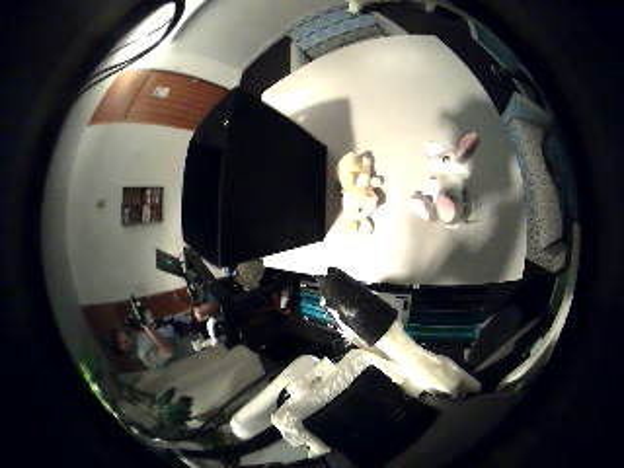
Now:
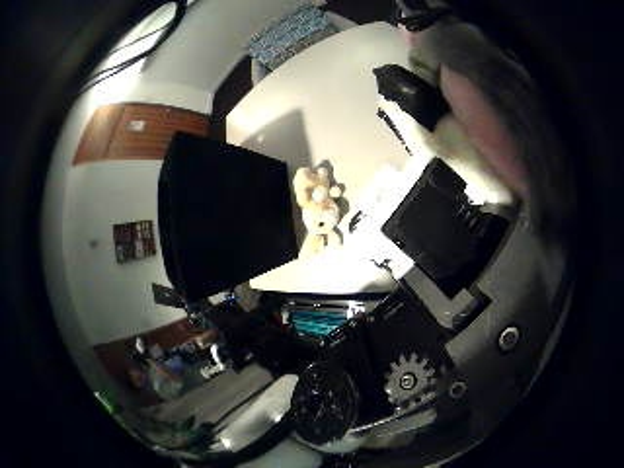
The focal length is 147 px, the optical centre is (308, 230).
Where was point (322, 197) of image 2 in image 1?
[365, 184]
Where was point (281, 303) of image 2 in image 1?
[284, 286]
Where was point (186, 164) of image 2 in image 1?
[243, 120]
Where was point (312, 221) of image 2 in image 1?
[353, 205]
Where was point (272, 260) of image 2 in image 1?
[303, 237]
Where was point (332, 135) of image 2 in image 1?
[378, 129]
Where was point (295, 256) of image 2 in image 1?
[320, 239]
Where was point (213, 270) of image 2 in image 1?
[252, 234]
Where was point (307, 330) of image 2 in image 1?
[312, 315]
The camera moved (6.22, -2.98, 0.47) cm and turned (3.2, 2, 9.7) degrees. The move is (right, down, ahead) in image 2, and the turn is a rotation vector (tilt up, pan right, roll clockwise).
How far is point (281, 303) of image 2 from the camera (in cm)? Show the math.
In image 1: (284, 286)
Lens distortion: small
Without the rotation = (284, 286) rotated by (-3.2, -2, -9.7) degrees = (289, 300)
Parallax in x = 289 - 281 = 8 px, too small to triangulate
Estimated depth: about 108.5 cm
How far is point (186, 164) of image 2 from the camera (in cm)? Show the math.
In image 1: (243, 120)
Lens distortion: too large to triangulate
Estimated depth: about 17.0 cm
